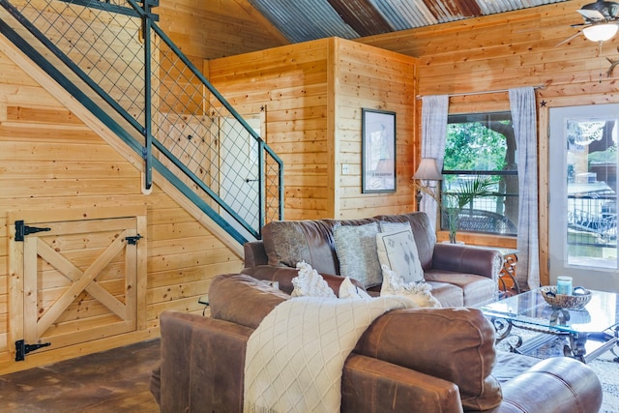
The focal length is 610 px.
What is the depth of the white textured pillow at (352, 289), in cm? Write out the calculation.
Opposite edges: (338, 295), (370, 295)
Real size ≈ 13.8 cm
Size in the image = 370 − 338 = 32 px
Depth = focal length × real size ÷ size in the image = 610 × 13.8 ÷ 32 = 263.1 cm
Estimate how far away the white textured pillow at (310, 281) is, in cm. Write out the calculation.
Opposite edges: (291, 295), (336, 295)
Real size ≈ 19.6 cm
Size in the image = 336 − 291 = 45 px
Depth = focal length × real size ÷ size in the image = 610 × 19.6 ÷ 45 = 265.7 cm
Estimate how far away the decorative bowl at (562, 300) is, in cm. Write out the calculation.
Opposite edges: (540, 293), (592, 295)
Real size ≈ 32.6 cm
Size in the image = √((592 − 540)² + (295 − 293)²) = 52 px
Depth = focal length × real size ÷ size in the image = 610 × 32.6 ÷ 52 = 382.4 cm
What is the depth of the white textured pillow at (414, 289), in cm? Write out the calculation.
Opposite edges: (380, 288), (441, 306)
Real size ≈ 24.5 cm
Size in the image = √((441 − 380)² + (306 − 288)²) = 64 px
Depth = focal length × real size ÷ size in the image = 610 × 24.5 ÷ 64 = 233.5 cm
